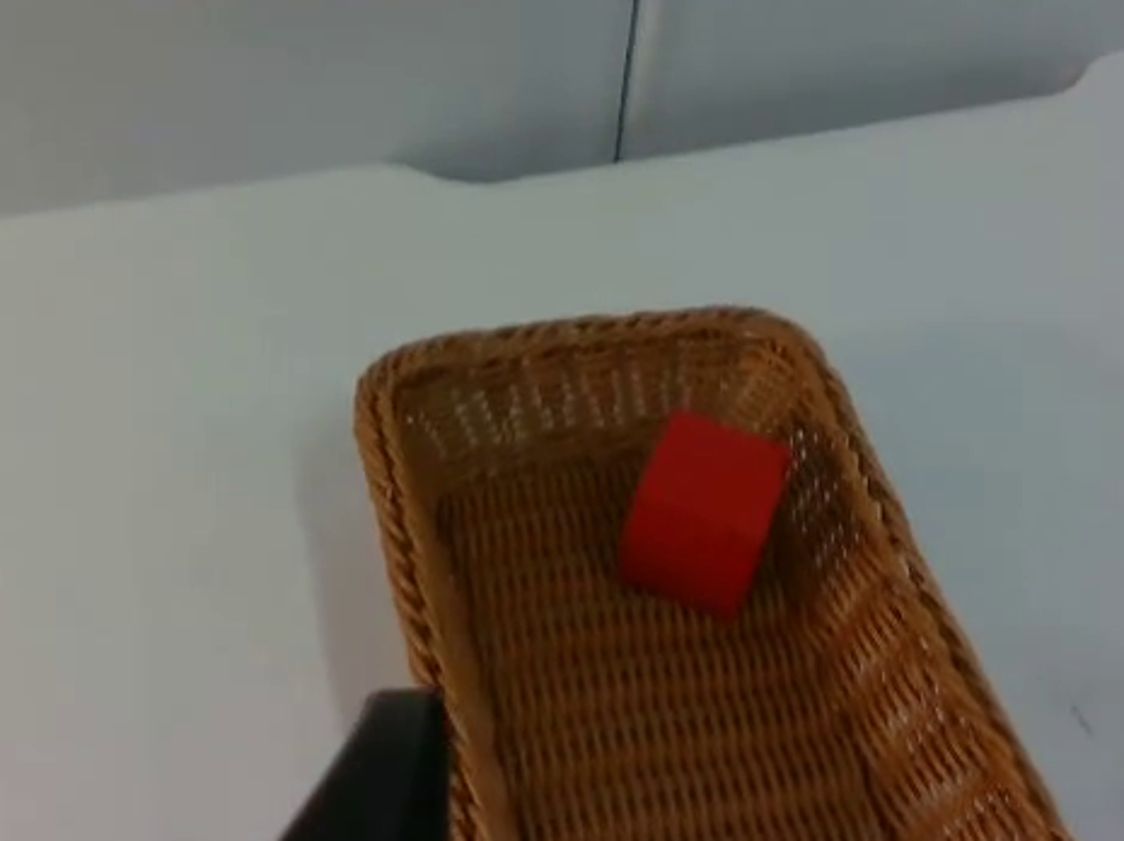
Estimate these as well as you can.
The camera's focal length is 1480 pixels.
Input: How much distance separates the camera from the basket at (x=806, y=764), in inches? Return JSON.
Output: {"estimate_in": 20.6}
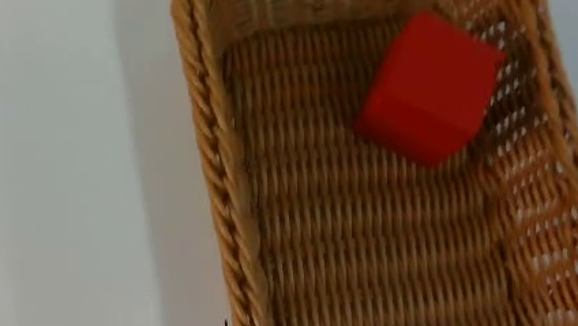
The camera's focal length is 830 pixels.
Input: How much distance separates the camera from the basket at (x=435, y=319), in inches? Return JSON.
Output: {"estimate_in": 16.4}
